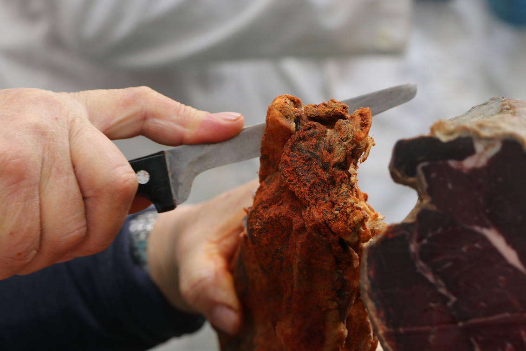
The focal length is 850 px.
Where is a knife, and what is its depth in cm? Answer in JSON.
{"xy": [192, 161], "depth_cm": 44.3}
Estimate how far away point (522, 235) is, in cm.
34.4
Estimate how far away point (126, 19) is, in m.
0.765
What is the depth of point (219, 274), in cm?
48.4
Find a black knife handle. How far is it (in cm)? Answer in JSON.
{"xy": [146, 190], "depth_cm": 43.7}
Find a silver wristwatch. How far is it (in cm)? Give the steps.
Position in the image: (141, 235)
Endpoints: (138, 264), (145, 211)
Apparent span = sqrt((145 - 138)**2 + (264 - 211)**2) = 53 px
Physical span ~ 3.7 cm
Depth = focal length * physical span / apparent span = 850 * 3.7 / 53 = 59.3 cm
